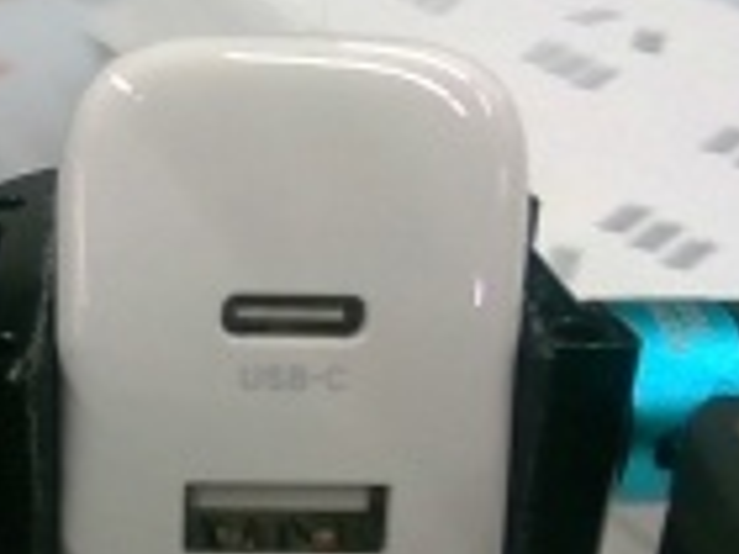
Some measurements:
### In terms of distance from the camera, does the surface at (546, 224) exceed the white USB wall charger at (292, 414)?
Yep.

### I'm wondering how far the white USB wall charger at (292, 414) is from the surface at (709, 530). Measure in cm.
2.6

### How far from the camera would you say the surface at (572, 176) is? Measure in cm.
21.4

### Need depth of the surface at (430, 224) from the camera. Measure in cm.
7.7

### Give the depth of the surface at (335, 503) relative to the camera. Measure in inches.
3.1

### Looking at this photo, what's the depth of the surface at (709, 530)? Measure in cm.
7.2

